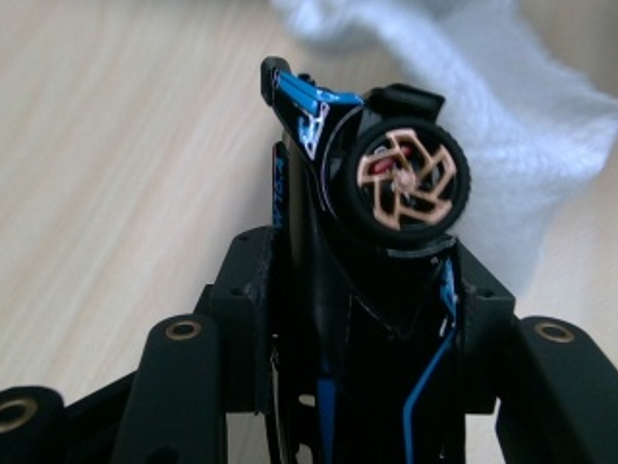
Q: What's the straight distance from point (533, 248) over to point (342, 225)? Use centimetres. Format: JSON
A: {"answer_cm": 11.6}
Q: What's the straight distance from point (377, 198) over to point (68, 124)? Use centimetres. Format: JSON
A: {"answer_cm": 18.9}
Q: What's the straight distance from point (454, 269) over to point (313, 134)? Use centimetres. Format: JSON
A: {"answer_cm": 3.6}
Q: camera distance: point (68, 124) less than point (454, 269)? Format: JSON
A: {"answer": false}
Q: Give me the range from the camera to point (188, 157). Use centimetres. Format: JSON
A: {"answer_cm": 19.0}
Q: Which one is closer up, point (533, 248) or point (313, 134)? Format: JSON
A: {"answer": "point (313, 134)"}
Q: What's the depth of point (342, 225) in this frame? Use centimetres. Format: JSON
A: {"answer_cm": 7.8}
